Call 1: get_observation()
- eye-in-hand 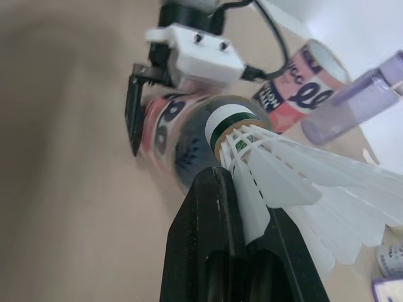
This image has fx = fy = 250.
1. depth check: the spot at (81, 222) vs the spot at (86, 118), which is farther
The spot at (86, 118)
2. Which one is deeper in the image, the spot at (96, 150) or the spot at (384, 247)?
The spot at (384, 247)
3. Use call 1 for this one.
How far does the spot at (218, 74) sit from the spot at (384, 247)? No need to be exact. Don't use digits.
Fifteen inches
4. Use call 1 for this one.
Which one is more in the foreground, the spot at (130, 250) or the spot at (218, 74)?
The spot at (218, 74)
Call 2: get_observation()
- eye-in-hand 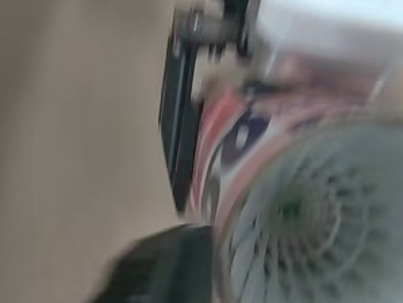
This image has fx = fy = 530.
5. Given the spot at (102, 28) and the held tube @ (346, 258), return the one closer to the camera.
The held tube @ (346, 258)
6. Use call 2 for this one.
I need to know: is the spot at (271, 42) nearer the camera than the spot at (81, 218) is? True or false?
True
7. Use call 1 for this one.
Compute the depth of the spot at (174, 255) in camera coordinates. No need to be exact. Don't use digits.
Two inches
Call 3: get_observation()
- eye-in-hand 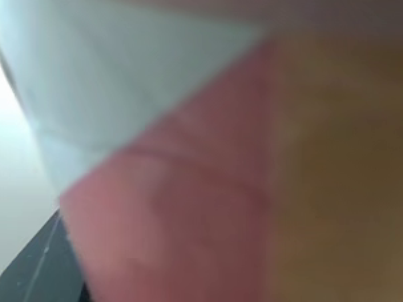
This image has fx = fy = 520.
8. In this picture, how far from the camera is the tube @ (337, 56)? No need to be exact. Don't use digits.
Two inches
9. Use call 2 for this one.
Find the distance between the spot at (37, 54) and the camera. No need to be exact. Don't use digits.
Ten inches
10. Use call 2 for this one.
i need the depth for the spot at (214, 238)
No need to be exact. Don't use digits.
Four inches
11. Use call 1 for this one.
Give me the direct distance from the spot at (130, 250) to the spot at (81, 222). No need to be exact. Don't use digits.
Two inches
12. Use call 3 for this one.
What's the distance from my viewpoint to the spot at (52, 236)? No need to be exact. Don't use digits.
Three inches
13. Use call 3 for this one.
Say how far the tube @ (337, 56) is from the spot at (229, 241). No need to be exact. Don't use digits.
One inch
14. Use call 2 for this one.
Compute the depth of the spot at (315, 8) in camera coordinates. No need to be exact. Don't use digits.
Five inches
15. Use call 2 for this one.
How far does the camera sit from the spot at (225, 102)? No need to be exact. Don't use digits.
Six inches
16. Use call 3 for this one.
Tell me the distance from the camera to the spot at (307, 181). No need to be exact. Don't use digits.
Two inches
